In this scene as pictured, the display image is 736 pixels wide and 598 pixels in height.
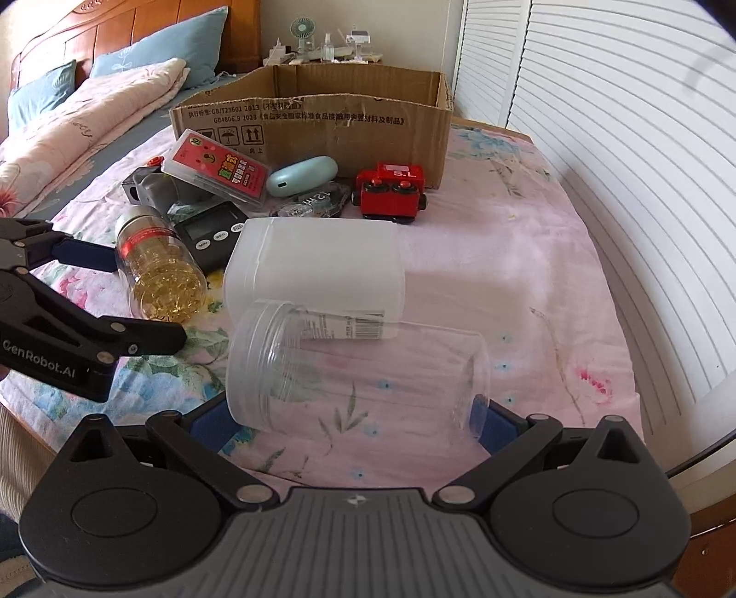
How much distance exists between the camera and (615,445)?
6.7 cm

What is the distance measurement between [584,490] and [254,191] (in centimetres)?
27.3

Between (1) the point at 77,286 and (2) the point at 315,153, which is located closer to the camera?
(1) the point at 77,286

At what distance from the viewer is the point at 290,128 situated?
0.250m

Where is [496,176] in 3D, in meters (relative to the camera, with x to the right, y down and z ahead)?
(0.141, -0.141, 0.307)

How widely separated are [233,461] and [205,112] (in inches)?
10.93

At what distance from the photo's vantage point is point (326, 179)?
24.2 centimetres

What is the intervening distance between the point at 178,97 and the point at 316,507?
50.20 inches

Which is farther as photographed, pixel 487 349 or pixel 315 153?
pixel 315 153

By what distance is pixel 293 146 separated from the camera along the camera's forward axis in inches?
10.37

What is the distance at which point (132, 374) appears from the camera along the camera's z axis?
0.157 m

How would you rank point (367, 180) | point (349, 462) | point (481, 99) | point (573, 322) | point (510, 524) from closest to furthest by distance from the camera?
point (510, 524) < point (349, 462) < point (573, 322) < point (367, 180) < point (481, 99)

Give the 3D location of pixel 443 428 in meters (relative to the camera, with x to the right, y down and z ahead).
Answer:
(0.038, 0.049, 0.142)

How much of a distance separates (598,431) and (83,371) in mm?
164

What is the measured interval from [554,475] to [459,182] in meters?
0.290

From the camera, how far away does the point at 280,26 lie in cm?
105.1

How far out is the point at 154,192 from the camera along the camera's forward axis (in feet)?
0.711

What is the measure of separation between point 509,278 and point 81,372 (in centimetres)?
23.3

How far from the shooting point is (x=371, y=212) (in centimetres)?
24.3

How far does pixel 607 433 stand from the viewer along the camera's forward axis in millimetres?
69

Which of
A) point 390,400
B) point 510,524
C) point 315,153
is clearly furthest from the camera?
point 315,153

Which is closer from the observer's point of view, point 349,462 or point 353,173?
point 349,462

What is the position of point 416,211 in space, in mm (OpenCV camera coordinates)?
(43, -76, 239)
